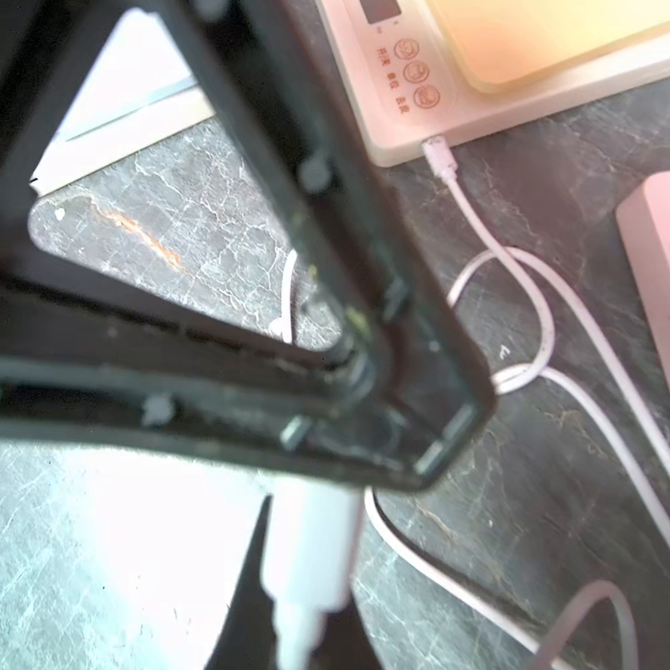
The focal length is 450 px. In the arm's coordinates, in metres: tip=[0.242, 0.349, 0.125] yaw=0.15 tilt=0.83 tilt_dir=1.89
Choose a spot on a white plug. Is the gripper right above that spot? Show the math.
White plug: pixel (313, 542)
Spot straight below the gripper: (326, 486)
Gap right in the image ≈ 0.010 m (as if seen from straight overhead; perspective puts the point's pixel left of the landing spot)
Gap up in the image ≈ 0.002 m
Image right, in the arm's axes = (cos(yaw), sin(yaw)) = (cos(0.15), sin(0.15)) = (0.989, 0.149)
Image up, in the arm's axes = (-sin(yaw), cos(yaw)) = (-0.149, 0.989)
Move = gap right × image right + gap up × image up = 0.010 × (0.989, 0.149) + 0.002 × (-0.149, 0.989) = (0.010, 0.003) m
Goal = tip + move = (0.242, 0.349) + (0.010, 0.003) = (0.252, 0.352) m
Distance to move = √(0.010² + 0.003²) = 0.010 m
Lined up (within 0.02 m)? 0.010 < 0.02, so yes
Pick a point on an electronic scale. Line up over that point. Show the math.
Electronic scale: pixel (520, 15)
Spot straight below the gripper: (326, 486)
Gap right in the image ≈ 0.100 m
Gap up in the image ≈ 0.194 m
Image right, in the arm's axes = (cos(yaw), sin(yaw)) = (cos(0.15), sin(0.15)) = (0.989, 0.149)
Image up, in the arm's axes = (-sin(yaw), cos(yaw)) = (-0.149, 0.989)
Move = gap right × image right + gap up × image up = 0.100 × (0.989, 0.149) + 0.194 × (-0.149, 0.989) = (0.070, 0.207) m
Goal = tip + move = (0.242, 0.349) + (0.070, 0.207) = (0.312, 0.556) m
Distance to move = √(0.070² + 0.207²) = 0.219 m
Already lined up (within 0.02 m)? 0.219 ≥ 0.02, so no
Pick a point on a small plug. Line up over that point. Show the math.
Small plug: pixel (436, 149)
Spot straight below the gripper: (326, 486)
Gap right in the image ≈ 0.059 m
Gap up in the image ≈ 0.140 m
Image right, in the arm's axes = (cos(yaw), sin(yaw)) = (cos(0.15), sin(0.15)) = (0.989, 0.149)
Image up, in the arm's axes = (-sin(yaw), cos(yaw)) = (-0.149, 0.989)
Move = gap right × image right + gap up × image up = 0.059 × (0.989, 0.149) + 0.140 × (-0.149, 0.989) = (0.037, 0.147) m
Goal = tip + move = (0.242, 0.349) + (0.037, 0.147) = (0.279, 0.496) m
Distance to move = √(0.037² + 0.147²) = 0.152 m
Already lined up (within 0.02 m)? 0.152 ≥ 0.02, so no
